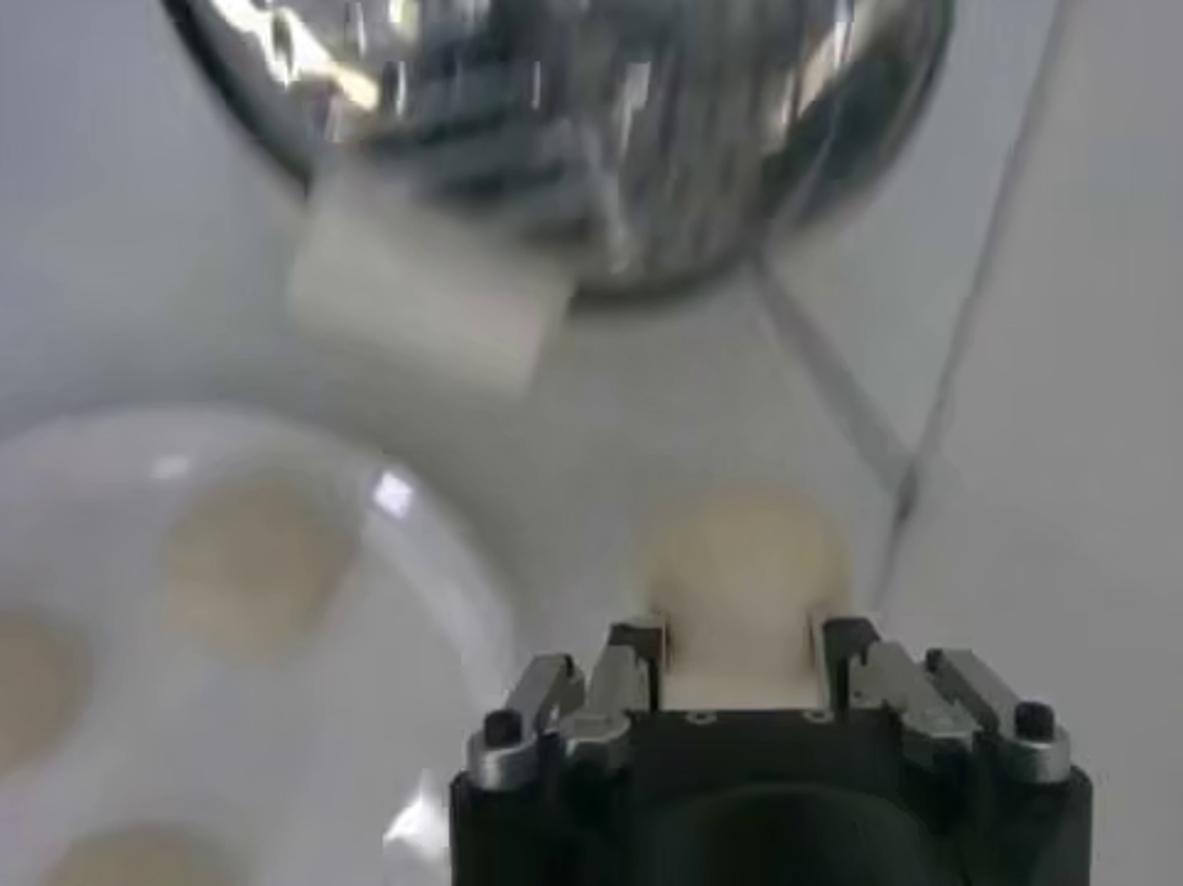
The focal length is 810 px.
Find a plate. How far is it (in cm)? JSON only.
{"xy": [273, 752], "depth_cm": 40.5}
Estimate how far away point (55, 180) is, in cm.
38.0
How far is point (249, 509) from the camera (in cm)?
40.0
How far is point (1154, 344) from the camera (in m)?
0.690
